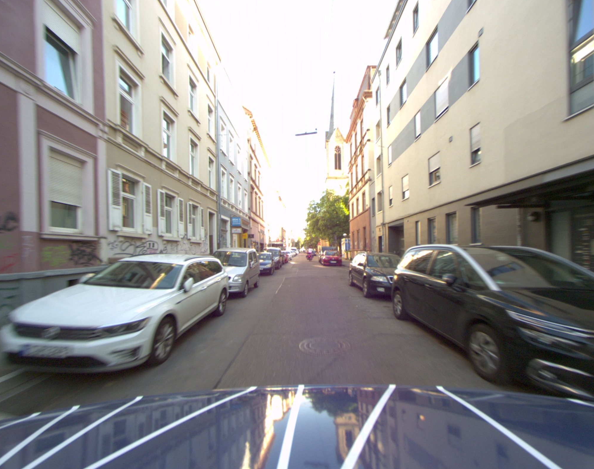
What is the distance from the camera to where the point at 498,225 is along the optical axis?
836 centimetres

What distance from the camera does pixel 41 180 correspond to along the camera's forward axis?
6092 mm

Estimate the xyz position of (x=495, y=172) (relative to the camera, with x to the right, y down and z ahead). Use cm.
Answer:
(632, -194, 859)

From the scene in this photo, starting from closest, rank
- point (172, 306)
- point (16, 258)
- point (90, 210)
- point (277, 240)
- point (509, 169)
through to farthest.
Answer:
1. point (172, 306)
2. point (16, 258)
3. point (90, 210)
4. point (509, 169)
5. point (277, 240)

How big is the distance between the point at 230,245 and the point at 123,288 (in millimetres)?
16281

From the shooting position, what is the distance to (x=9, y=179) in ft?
17.7

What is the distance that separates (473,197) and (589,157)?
3.93 m

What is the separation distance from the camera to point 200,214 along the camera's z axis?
15.0 metres

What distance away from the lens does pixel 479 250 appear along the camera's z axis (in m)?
9.23

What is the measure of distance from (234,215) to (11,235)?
16.9m

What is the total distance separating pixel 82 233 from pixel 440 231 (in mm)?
13017

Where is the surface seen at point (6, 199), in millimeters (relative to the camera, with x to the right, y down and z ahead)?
(-5548, -659, 5299)

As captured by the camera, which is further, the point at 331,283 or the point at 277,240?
the point at 277,240

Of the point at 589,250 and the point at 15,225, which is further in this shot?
the point at 589,250

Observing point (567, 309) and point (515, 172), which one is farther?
point (515, 172)

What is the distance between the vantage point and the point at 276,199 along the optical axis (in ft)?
198

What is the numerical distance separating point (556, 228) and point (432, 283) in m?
4.76

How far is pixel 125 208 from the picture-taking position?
380 inches

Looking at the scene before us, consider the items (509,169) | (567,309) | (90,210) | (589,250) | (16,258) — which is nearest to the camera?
(567,309)

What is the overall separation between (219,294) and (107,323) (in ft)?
9.64

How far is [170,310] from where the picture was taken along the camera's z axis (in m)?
4.11

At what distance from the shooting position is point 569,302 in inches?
126

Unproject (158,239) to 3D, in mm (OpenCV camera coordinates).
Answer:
(-5418, 206, 10676)
